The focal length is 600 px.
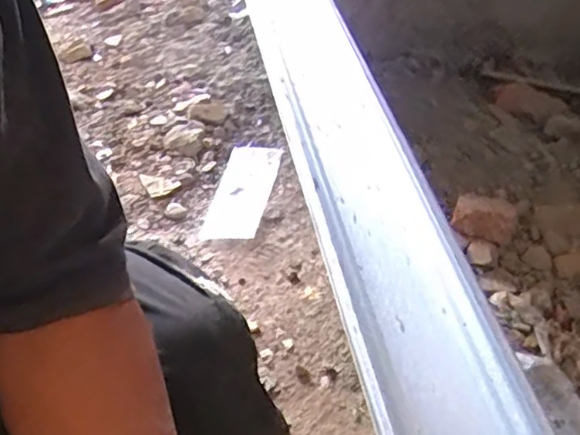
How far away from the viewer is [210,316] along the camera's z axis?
1.243ft

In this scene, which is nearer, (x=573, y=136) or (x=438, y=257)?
(x=438, y=257)

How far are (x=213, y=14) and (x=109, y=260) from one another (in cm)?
110.1

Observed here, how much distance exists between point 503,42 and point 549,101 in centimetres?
15.1

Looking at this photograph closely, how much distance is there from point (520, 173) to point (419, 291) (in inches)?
26.15

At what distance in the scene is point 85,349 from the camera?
288 mm

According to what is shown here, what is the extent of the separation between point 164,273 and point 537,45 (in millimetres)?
1112

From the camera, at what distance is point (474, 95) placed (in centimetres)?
107.5

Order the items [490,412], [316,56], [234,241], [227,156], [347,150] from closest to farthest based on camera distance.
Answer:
1. [490,412]
2. [347,150]
3. [316,56]
4. [234,241]
5. [227,156]

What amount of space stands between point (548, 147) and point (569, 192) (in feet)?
0.342

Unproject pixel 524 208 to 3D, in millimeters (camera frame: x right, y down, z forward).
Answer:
(348, -13, 885)

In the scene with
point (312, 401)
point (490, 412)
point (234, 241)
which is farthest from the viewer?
point (234, 241)

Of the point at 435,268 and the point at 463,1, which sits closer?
the point at 435,268

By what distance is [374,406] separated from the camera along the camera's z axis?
27.0 cm

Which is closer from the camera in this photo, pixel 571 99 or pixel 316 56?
pixel 316 56

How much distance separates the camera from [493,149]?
0.968 m

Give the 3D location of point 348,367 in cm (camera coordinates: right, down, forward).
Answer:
(6.5, 16.7, 66.3)

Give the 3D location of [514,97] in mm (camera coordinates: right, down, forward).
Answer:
(397, -213, 1058)

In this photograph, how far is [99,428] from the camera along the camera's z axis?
0.903ft

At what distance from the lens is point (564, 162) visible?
37.21 inches

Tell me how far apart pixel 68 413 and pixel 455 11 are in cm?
96.5

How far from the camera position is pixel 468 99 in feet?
3.471

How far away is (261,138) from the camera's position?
986mm
